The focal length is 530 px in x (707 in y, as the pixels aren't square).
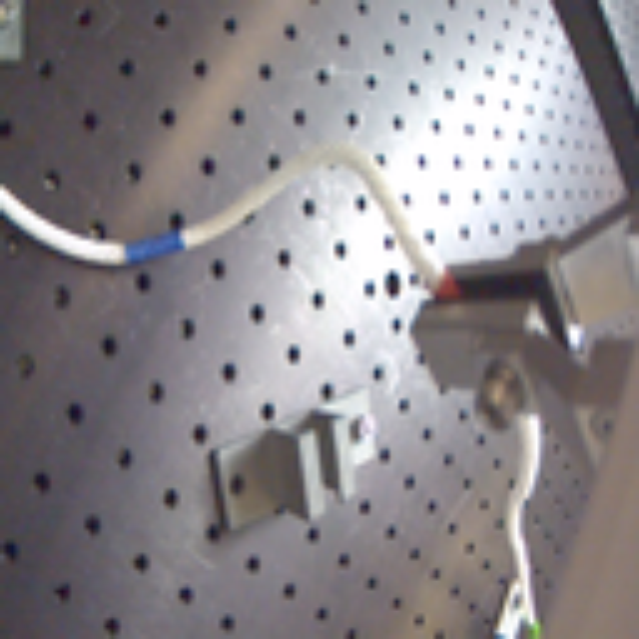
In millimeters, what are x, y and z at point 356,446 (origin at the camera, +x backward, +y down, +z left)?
(-274, 49, -17)

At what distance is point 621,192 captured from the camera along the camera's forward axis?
0.51 meters

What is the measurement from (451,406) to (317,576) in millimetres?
121

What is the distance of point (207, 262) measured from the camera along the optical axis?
22.7cm

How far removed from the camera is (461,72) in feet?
1.09

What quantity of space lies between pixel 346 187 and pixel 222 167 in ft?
0.24

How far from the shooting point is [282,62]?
0.25 m

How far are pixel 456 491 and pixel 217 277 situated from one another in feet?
0.62

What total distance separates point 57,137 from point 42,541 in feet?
0.40

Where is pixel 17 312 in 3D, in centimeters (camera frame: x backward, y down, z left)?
(-17.8, -0.3, 11.7)

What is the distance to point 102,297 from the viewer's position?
0.20 meters

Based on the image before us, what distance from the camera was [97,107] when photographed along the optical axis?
0.20 meters

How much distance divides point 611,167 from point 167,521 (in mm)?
498

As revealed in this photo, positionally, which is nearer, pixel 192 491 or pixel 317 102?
pixel 192 491

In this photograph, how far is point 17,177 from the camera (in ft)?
0.58

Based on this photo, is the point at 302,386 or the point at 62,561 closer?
the point at 62,561

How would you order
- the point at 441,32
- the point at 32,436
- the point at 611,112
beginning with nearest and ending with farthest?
the point at 32,436, the point at 441,32, the point at 611,112

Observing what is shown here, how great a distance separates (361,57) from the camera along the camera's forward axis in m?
0.28

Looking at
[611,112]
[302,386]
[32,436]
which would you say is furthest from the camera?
[611,112]

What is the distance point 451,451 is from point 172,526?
0.18m

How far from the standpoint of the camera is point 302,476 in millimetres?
223

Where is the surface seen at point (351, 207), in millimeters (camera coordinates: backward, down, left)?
(-276, -46, -15)

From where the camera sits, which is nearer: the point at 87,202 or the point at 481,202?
the point at 87,202
